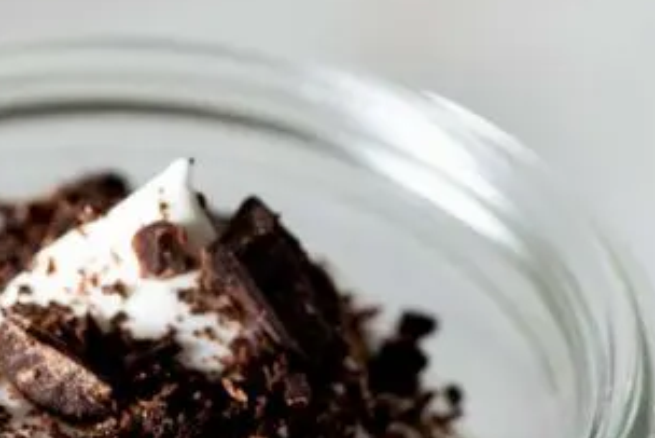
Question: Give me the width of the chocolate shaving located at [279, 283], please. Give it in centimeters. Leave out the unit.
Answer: 0.5

